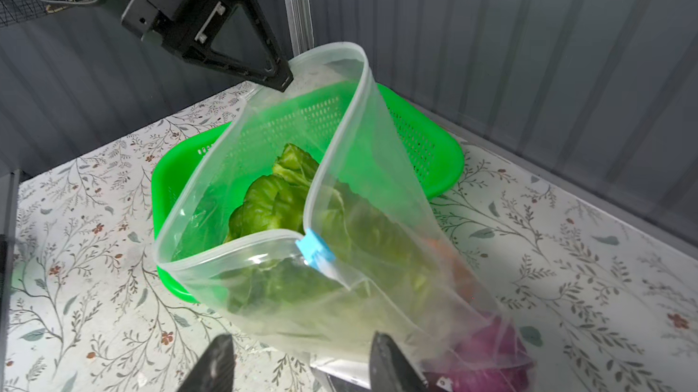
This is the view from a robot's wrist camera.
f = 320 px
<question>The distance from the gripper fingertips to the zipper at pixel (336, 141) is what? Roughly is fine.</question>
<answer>roughly 3 inches</answer>
